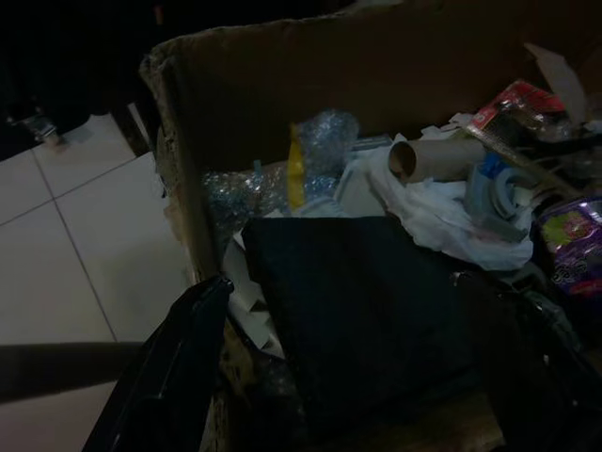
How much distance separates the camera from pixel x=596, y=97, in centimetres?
~33.6 centimetres
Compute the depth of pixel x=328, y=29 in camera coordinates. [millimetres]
~309 millimetres
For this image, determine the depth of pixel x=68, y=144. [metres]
~0.939 metres
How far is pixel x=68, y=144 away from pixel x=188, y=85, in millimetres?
~805 millimetres
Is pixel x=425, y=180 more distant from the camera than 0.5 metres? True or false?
False
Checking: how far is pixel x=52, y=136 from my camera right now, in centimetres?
~91.3 centimetres
